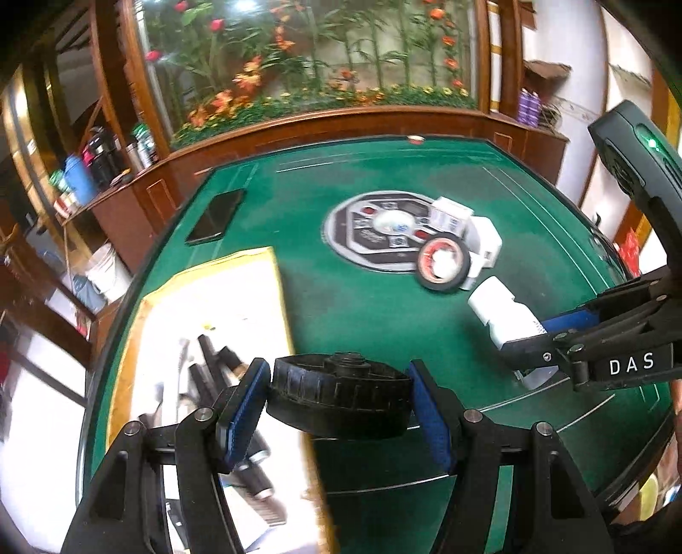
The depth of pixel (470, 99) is 1.000 m.
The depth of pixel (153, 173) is 1.061 m.
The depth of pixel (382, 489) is 0.148 m.
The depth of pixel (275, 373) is 0.105 m.
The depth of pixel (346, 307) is 0.263 m.
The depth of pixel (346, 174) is 0.475 m.
